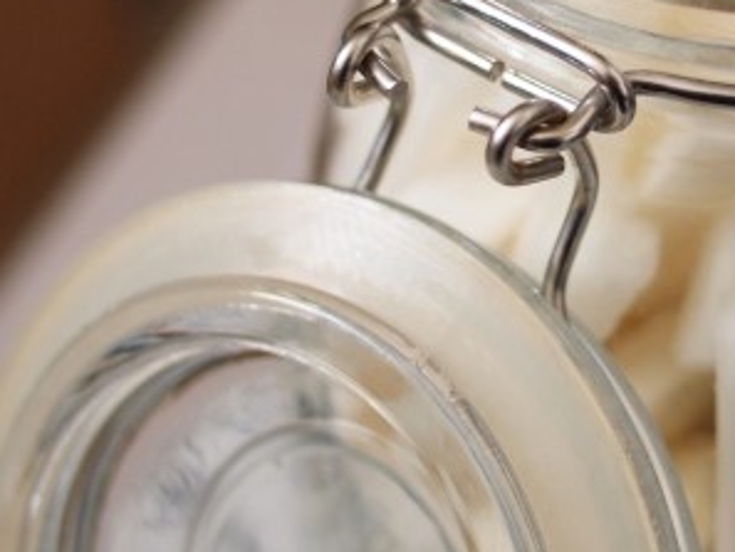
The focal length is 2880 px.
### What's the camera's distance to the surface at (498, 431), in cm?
about 31.2 centimetres

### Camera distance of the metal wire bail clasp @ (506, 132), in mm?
about 311 millimetres

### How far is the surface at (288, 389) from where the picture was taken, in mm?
about 344 millimetres

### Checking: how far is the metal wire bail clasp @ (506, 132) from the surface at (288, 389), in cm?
about 5.2 centimetres

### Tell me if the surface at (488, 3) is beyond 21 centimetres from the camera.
yes

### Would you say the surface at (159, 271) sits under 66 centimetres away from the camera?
yes

